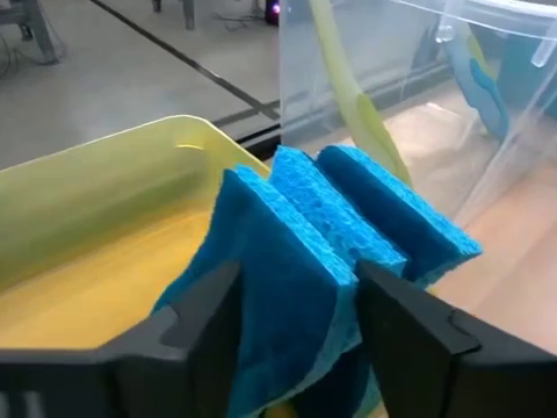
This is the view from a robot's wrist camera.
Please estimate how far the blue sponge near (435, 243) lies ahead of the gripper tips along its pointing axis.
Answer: ~0.7 cm.
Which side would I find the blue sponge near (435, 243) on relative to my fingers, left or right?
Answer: Right.
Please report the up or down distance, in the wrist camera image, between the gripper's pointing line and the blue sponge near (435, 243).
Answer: 0.8 cm up.
